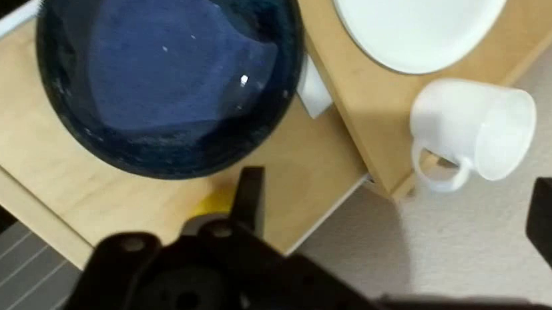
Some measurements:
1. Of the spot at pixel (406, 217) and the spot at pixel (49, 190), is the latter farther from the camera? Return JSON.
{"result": false}
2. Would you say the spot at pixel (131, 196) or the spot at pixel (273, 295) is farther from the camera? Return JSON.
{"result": "spot at pixel (131, 196)"}
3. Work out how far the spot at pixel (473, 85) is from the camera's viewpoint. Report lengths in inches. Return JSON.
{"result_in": 19.0}
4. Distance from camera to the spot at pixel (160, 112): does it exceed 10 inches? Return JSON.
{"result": true}
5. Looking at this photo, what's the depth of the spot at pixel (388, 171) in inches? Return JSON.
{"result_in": 20.9}
